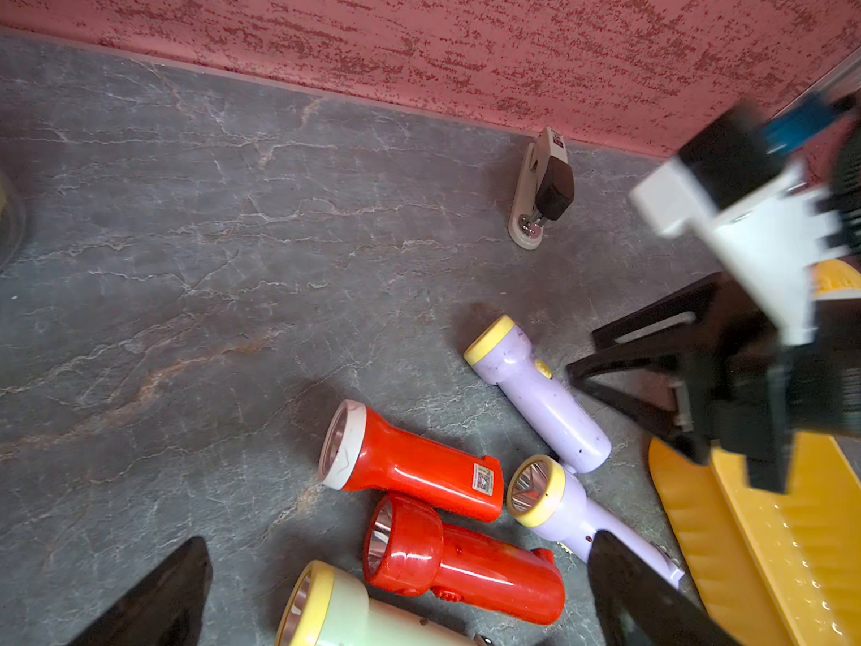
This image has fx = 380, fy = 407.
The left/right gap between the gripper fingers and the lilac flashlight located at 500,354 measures 0.073m to the right.
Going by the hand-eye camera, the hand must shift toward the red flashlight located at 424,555 down.
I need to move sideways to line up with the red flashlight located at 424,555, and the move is 0.013m to the right.
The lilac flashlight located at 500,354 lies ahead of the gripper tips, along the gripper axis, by 0.181m.
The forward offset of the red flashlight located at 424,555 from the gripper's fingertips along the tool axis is 0.070m.
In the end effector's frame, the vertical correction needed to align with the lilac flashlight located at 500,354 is 0.049m down.
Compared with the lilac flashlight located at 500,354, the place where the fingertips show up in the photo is lower.
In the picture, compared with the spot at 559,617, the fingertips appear higher.
